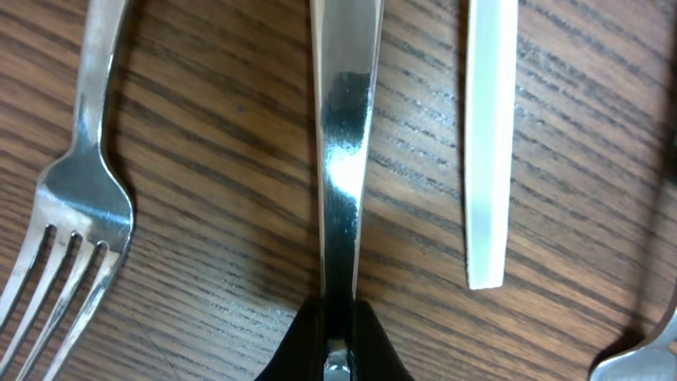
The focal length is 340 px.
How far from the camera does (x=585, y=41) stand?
7.6 centimetres

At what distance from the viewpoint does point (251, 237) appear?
0.294ft

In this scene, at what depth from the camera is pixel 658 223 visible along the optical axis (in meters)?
0.088

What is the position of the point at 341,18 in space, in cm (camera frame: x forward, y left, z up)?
(7.4, 0.0, 3.8)

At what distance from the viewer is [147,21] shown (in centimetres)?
7.5

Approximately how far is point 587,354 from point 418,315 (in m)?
0.052

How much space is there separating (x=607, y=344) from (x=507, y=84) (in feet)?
0.270

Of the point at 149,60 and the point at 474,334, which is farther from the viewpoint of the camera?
the point at 474,334

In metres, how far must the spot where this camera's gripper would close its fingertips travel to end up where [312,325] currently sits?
0.020

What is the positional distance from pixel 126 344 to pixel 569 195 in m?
0.129

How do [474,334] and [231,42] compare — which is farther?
[474,334]

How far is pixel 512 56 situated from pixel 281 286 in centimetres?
8.0

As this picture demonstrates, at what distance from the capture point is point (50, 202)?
8.6 centimetres

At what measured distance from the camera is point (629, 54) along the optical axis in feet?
0.253

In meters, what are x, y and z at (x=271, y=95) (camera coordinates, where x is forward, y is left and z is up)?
(0.080, 0.016, 0.022)

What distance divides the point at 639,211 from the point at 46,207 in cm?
15.2

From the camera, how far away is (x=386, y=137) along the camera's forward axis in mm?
82

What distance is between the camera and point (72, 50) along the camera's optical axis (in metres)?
0.077

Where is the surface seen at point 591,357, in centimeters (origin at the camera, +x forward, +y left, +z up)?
(10.0, -7.4, -4.9)

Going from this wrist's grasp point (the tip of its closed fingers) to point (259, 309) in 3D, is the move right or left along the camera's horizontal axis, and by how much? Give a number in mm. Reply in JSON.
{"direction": "left", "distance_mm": 21}

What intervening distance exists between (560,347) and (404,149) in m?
0.076

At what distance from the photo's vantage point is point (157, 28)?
7.6 cm

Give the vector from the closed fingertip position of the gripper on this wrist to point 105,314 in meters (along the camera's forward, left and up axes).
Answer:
(0.001, 0.065, -0.001)
